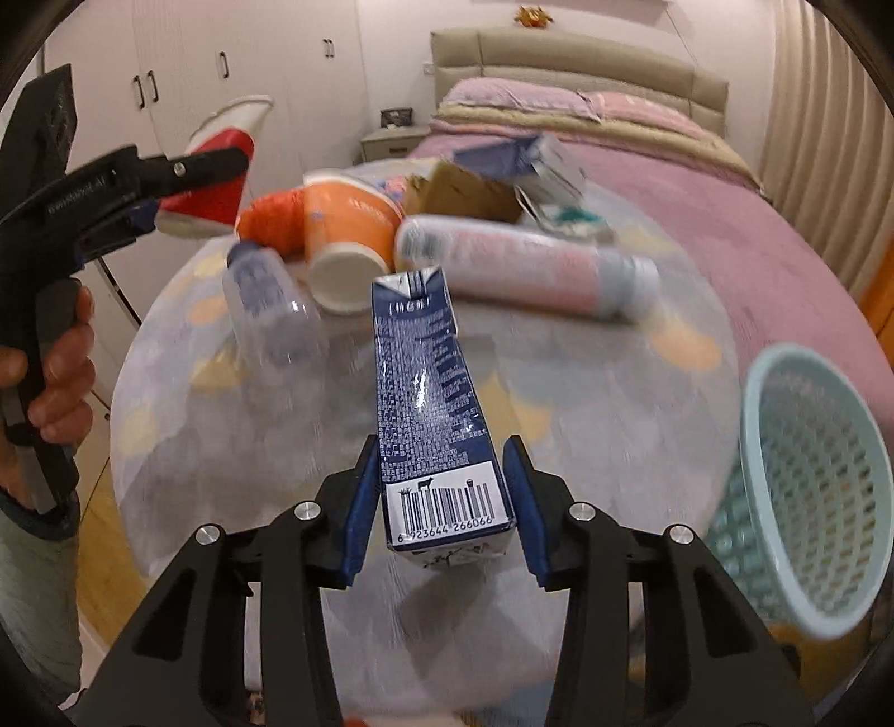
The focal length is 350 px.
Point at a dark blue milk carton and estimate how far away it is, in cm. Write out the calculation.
Position in the image: (430, 403)
Edge pixels: (377, 425), (480, 406)
Span in the image = sqrt((480 - 377)^2 + (425 - 406)^2) = 105 px
True span: about 3.4 cm
Depth = focal length * true span / span in the image = 350 * 3.4 / 105 = 11.3 cm
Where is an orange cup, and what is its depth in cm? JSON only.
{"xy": [347, 235], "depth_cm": 21.1}
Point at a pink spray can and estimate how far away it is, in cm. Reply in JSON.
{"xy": [531, 262], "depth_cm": 19.3}
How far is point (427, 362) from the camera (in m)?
0.12
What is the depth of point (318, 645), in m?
0.04
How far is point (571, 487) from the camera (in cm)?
14.7
